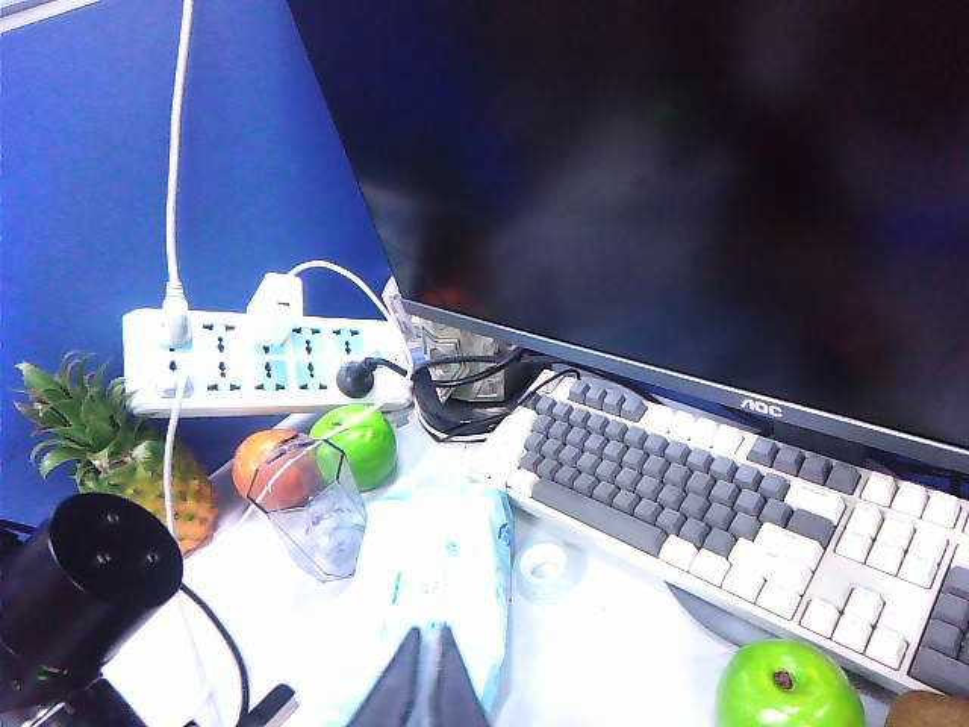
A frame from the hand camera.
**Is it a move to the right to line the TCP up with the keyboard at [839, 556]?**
yes

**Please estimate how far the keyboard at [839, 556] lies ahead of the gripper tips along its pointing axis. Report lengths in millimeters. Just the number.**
262

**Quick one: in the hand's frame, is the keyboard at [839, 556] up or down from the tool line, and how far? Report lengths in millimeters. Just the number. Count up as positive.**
-264

